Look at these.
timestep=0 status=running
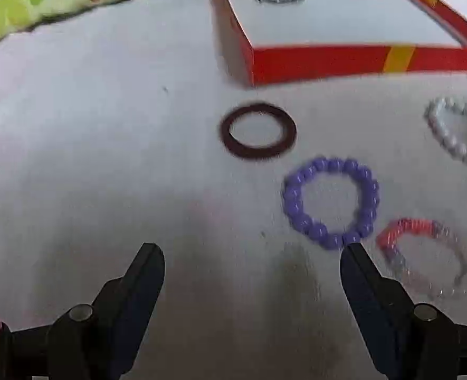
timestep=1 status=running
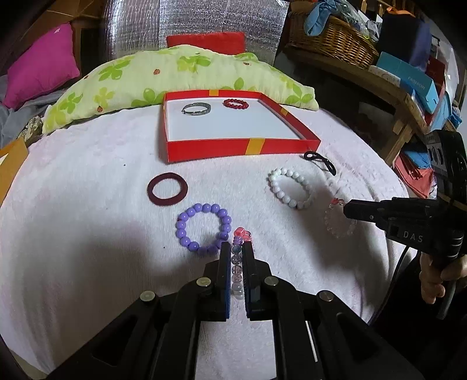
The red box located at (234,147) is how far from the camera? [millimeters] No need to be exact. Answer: About 246 mm.
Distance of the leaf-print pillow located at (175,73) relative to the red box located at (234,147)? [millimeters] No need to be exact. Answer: About 311 mm.
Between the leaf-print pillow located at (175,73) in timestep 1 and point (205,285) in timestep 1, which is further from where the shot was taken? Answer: The leaf-print pillow located at (175,73) in timestep 1.
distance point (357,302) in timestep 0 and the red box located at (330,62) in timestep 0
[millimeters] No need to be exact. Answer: About 190 mm.
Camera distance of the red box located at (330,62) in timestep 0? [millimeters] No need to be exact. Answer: About 226 mm.
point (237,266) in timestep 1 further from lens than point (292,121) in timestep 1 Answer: Nope.
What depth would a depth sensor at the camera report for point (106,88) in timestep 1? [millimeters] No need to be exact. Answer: About 298 mm.
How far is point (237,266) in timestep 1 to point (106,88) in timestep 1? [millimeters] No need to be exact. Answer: About 495 mm.
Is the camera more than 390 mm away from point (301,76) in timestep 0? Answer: Nope.
